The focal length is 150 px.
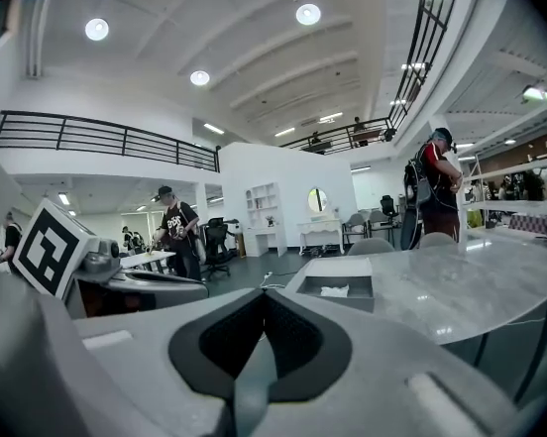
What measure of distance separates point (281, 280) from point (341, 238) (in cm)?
162.7

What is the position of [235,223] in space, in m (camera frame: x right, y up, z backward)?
(-1.156, -0.152, -4.439)

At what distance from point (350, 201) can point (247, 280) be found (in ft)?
9.17

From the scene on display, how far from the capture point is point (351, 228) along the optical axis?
3.02 meters

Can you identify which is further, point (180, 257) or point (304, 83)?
point (304, 83)

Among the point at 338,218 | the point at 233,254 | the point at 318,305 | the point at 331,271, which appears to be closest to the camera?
the point at 318,305

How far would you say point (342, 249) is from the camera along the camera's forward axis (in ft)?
9.89

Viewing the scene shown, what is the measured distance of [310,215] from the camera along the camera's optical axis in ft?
12.05

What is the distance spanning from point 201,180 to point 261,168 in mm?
1956

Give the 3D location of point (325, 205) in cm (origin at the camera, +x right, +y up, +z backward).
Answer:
(125.6, 30.9, -351.0)

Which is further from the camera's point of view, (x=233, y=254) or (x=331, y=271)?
(x=233, y=254)

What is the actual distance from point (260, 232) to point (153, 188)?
11.828 feet

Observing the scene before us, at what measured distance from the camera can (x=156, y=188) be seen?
12.769 feet

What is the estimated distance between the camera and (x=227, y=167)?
480.2 centimetres

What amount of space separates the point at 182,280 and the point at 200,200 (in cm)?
475.1

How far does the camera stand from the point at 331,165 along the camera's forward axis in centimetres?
340.5

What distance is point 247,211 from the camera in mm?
4457

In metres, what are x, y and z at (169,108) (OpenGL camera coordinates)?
(-3.322, 3.567, -3.548)

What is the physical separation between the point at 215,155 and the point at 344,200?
461.7cm

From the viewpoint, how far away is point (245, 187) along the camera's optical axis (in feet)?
14.66

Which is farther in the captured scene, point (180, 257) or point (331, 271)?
point (180, 257)

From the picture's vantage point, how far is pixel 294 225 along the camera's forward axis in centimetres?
386.7

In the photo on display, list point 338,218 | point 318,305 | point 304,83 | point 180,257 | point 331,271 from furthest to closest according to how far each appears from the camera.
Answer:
point 304,83 → point 338,218 → point 180,257 → point 331,271 → point 318,305
